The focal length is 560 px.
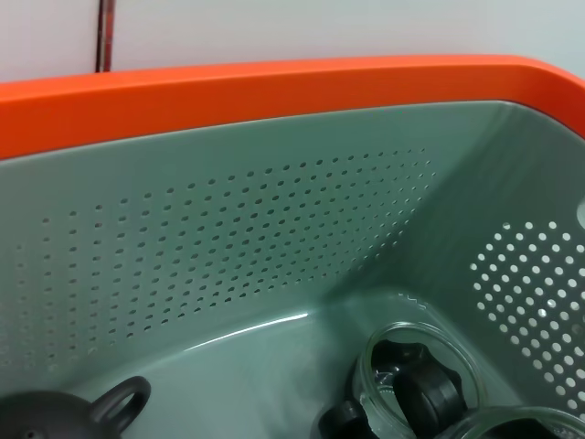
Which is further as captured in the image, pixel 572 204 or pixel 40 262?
pixel 572 204

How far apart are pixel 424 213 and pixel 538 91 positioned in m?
0.100

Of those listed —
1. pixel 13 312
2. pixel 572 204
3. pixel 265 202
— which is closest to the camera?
pixel 13 312

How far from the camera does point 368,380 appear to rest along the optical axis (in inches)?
12.57

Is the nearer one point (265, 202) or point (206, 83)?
point (206, 83)

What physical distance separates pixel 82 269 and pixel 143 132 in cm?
7.5

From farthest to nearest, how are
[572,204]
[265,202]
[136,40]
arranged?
[572,204] > [265,202] > [136,40]

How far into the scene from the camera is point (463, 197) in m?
0.359

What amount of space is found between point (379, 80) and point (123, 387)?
197 mm

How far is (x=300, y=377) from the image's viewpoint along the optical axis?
35.4cm

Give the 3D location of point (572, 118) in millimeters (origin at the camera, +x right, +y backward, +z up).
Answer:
(158, -311, 58)

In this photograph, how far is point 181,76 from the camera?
204 mm

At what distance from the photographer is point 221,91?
0.705ft

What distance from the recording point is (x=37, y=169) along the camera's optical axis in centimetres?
19.6

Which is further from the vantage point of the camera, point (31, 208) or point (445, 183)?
point (445, 183)

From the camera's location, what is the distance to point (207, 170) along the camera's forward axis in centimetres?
24.2

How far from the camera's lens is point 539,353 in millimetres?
364

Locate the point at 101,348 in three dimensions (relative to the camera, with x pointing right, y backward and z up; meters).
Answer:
(-0.099, -0.300, -0.067)

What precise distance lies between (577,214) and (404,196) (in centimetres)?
9.8

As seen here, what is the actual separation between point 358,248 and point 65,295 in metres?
0.187

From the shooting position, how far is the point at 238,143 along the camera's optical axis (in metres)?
0.240

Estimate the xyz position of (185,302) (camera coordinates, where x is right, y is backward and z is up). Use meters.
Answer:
(-0.056, -0.311, -0.044)

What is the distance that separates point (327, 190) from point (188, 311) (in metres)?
0.105
